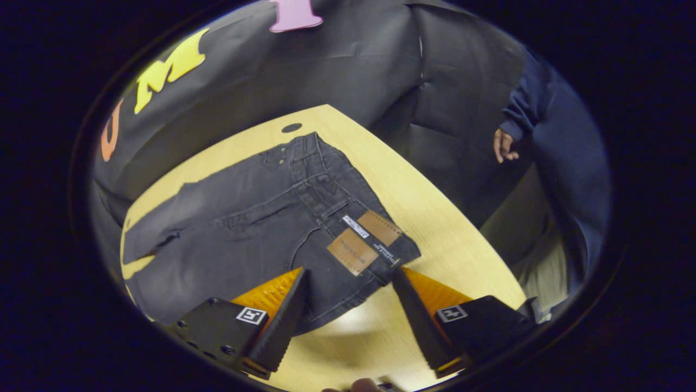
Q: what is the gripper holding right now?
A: nothing, its jaws are open
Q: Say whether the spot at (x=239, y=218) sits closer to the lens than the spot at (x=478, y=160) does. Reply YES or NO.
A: YES
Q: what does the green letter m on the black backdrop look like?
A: the letter m is actually yellow, not green, and it looks chunky and tilted.
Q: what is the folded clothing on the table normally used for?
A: it's a pair of pants, normally worn to cover the legs.
